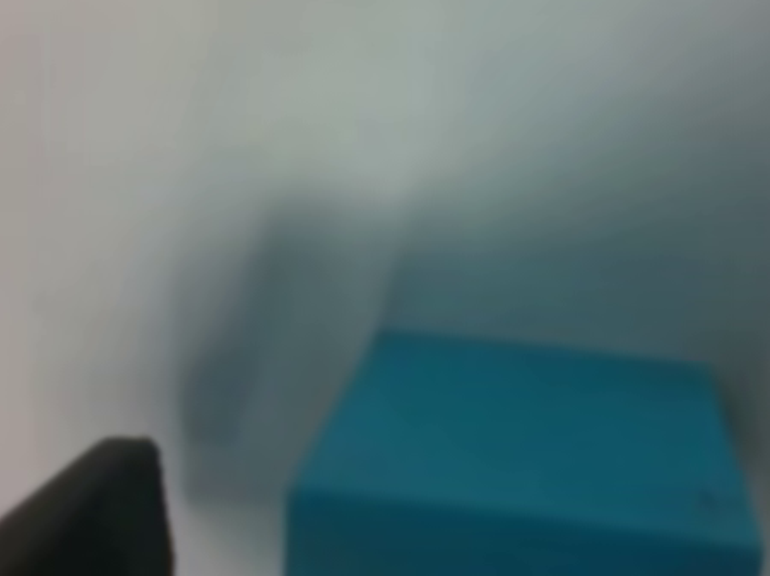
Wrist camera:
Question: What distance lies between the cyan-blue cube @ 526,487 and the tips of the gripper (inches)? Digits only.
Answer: 1.2

